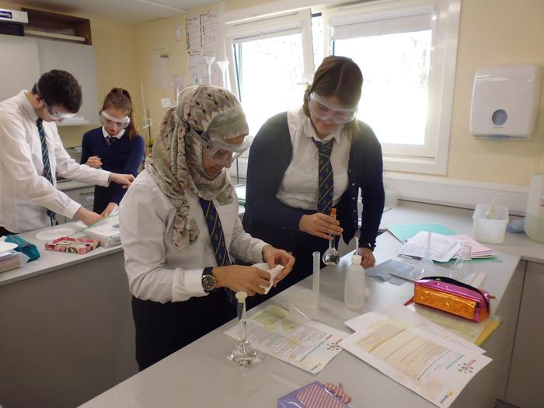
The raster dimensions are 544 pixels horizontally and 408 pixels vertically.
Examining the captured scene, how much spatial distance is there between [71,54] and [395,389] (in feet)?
12.8

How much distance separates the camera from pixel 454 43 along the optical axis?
2.24m

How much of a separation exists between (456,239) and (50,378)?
202cm

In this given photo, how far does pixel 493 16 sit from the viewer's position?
210cm

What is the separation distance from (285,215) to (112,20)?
11.9 feet

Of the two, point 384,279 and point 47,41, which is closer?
point 384,279

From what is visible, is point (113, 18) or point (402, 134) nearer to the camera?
point (402, 134)

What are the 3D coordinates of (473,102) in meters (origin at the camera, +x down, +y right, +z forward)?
(-0.58, 1.15, 2.14)

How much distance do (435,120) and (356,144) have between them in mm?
1120

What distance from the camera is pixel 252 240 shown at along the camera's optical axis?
143 cm

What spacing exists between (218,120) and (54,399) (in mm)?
1564

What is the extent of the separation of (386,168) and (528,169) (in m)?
0.84

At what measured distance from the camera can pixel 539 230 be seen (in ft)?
6.08

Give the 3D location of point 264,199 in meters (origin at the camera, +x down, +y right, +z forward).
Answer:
(-0.02, -0.03, 1.57)

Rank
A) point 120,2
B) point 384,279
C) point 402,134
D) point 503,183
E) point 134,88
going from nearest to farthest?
1. point 384,279
2. point 503,183
3. point 402,134
4. point 120,2
5. point 134,88

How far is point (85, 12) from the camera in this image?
3641 millimetres

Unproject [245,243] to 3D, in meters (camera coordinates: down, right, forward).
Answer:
(0.15, -0.10, 1.42)

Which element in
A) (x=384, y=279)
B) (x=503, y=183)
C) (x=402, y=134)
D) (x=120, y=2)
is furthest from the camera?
(x=120, y=2)

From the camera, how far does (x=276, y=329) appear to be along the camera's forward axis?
3.75 ft

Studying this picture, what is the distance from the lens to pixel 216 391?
891 millimetres

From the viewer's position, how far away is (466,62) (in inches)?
87.9

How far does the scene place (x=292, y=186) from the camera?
5.28 feet

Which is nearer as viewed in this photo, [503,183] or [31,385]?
[31,385]
